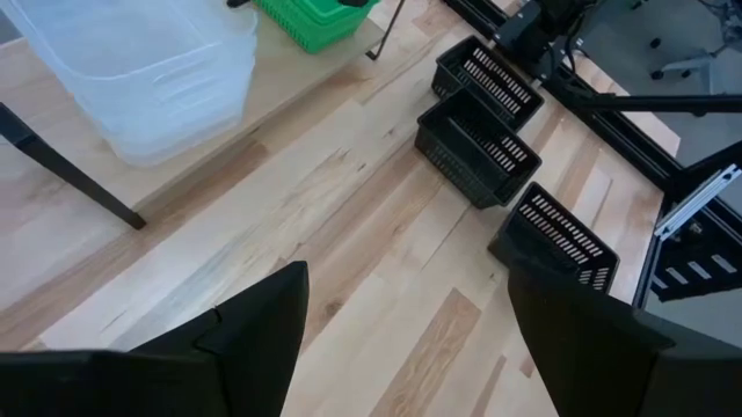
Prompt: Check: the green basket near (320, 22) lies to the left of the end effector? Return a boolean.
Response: True

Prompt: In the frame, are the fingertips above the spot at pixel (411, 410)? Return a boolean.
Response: True.

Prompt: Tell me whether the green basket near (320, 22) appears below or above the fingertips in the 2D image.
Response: Above.

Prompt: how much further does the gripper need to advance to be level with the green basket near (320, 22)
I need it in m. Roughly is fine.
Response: Approx. 0.37 metres.

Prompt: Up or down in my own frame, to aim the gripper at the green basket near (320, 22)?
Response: Up.

